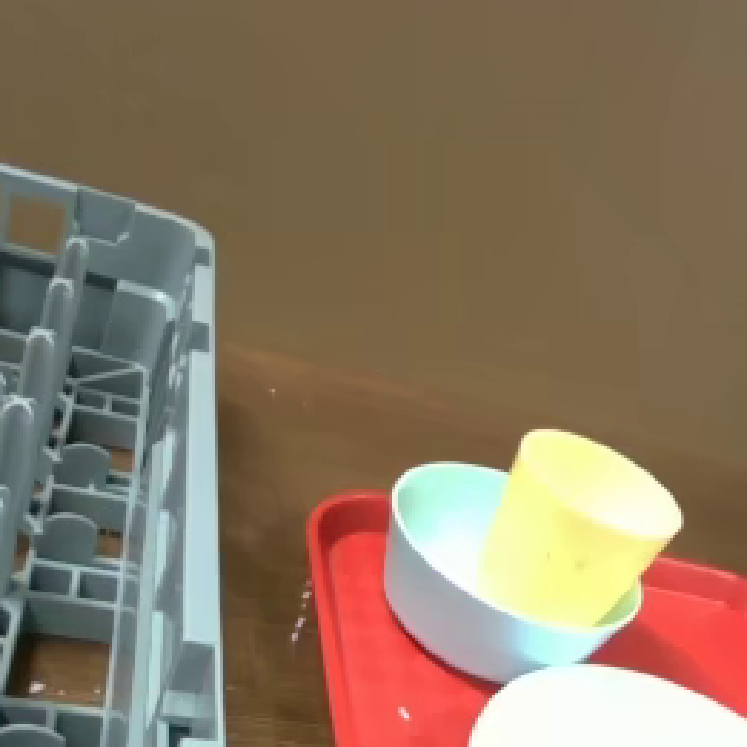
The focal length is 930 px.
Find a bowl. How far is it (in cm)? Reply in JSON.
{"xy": [473, 633], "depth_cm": 37.8}
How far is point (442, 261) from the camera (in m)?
0.609
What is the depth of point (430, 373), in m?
0.653
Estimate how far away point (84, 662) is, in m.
0.336
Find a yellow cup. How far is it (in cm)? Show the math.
Location: (588, 516)
Opposite edges: (498, 506), (648, 561)
Size in the image = √((648 - 498)² + (561 - 506)²) = 160 px
True size ≈ 6.5 cm
Depth = focal length · true size / size in the image = 930 · 6.5 / 160 = 37.8 cm
